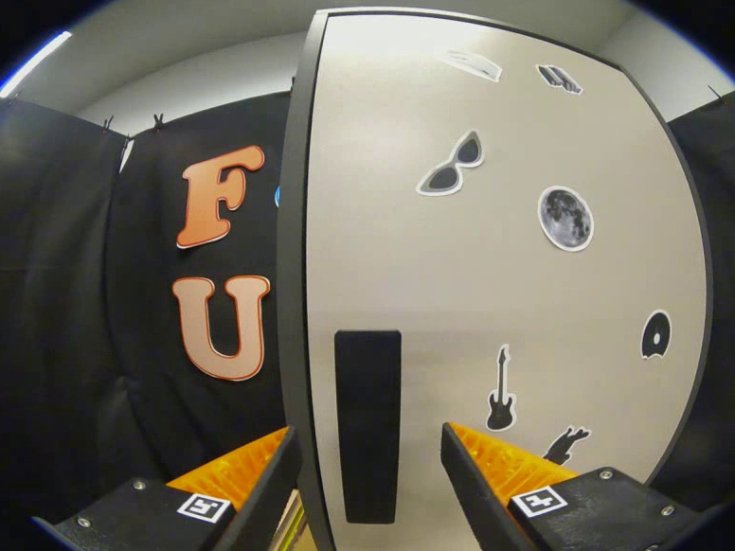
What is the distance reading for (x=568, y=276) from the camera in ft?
0.558

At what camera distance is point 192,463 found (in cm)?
64.0

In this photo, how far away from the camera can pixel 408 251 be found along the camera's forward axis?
175 mm

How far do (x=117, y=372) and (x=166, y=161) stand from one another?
754 millimetres

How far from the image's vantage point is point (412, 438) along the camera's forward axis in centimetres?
16.2

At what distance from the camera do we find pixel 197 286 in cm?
71.3

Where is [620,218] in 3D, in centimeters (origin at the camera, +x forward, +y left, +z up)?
(17.1, -18.8, 5.5)

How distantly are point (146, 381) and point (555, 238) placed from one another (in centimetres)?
95.7

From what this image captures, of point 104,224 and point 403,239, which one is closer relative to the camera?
point 403,239

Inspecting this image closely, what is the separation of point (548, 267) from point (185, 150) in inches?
40.64

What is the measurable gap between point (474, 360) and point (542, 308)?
0.057 m

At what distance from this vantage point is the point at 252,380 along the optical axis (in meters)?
0.670

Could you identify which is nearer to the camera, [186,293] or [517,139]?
[517,139]

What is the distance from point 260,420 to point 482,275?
71.4cm

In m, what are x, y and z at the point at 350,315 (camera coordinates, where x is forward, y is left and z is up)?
(0.171, 0.009, -0.026)

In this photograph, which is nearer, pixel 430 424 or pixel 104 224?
pixel 430 424

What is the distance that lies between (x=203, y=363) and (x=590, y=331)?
31.43 inches

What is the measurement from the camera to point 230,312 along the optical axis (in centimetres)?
69.6

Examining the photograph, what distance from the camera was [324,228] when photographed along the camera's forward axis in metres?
0.177

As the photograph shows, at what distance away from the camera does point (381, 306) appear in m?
0.172

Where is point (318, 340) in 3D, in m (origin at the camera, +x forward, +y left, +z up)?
(0.170, 0.028, -0.042)
